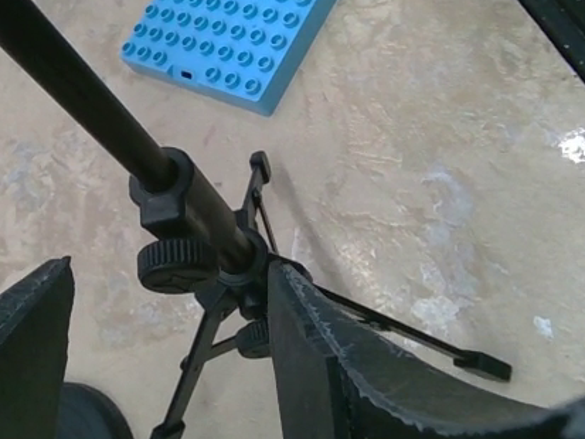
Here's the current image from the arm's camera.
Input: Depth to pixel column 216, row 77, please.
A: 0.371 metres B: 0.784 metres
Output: A
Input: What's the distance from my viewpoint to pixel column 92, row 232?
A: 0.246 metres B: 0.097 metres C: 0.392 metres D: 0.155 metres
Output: C
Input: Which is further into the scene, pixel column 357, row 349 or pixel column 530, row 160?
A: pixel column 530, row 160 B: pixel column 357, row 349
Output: A
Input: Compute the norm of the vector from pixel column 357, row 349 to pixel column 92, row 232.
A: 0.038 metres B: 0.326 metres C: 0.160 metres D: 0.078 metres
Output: B
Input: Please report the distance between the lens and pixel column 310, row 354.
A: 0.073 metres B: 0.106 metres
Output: B
